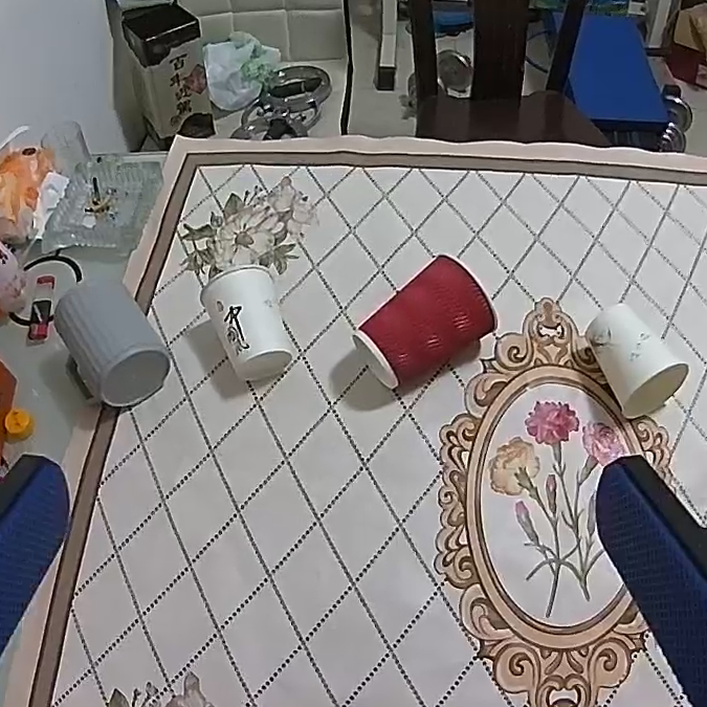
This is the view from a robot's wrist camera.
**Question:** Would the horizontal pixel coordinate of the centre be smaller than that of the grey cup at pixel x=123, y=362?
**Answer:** no

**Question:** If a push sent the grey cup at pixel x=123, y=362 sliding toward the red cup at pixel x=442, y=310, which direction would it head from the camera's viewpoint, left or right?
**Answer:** right

